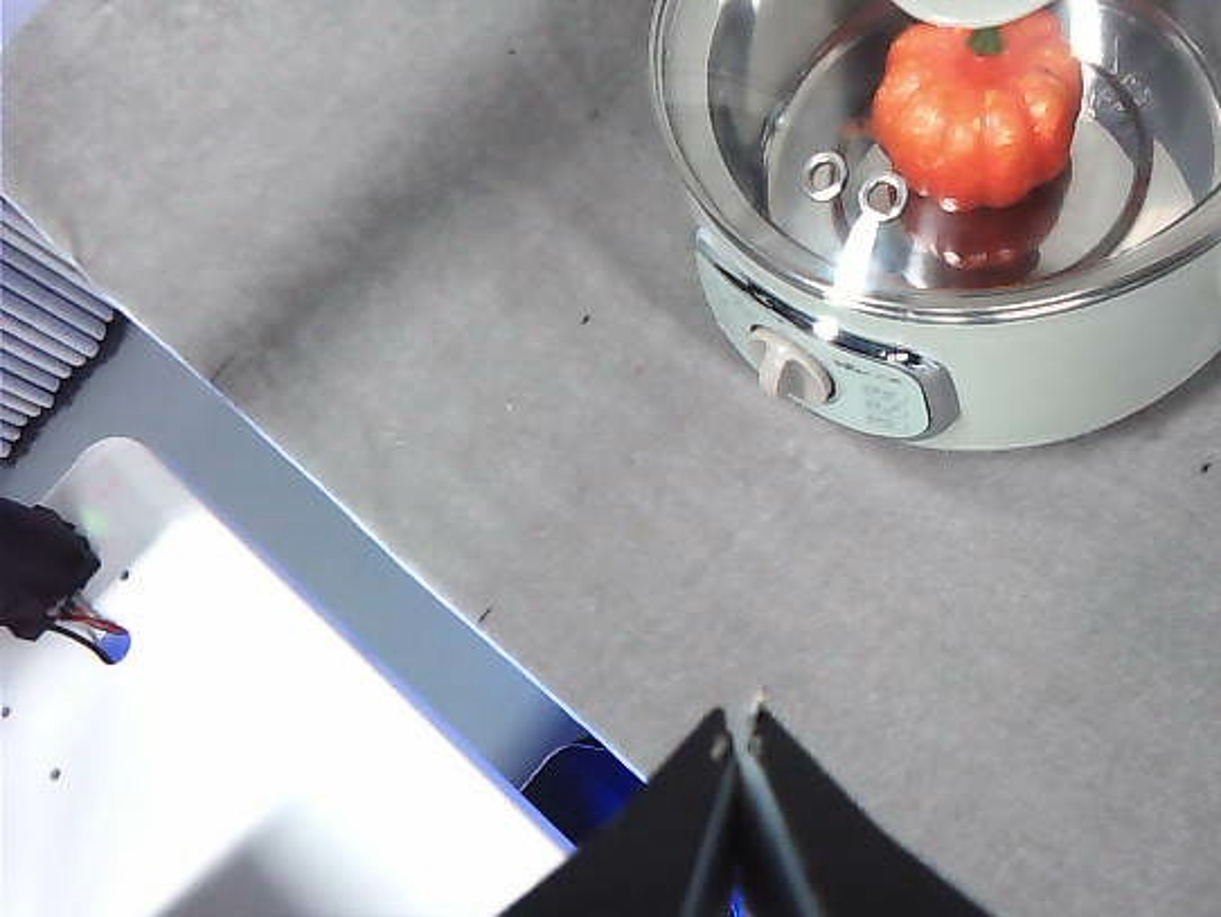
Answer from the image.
Question: If the image is cropped to the columns between its left edge and the orange pumpkin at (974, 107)'s center, is the lid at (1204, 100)'s center inside the crop?
Answer: no

Question: A tight bounding box around the orange pumpkin must grow to also include the lid. Which side edge has to be pushed outward, the left or right one?
Answer: right

Question: Which is nearer to bumping into the top border of the picture: the lid or the knob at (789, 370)?
Answer: the lid

